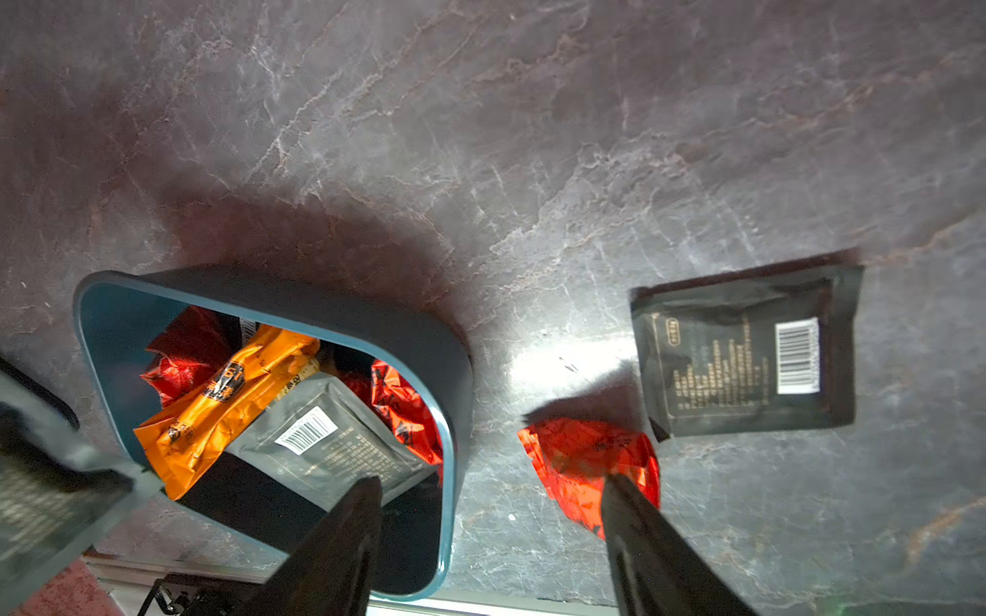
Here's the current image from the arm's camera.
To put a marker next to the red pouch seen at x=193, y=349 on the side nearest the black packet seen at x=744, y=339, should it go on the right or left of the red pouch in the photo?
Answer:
Right
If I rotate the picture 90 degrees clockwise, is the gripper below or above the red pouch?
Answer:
Below
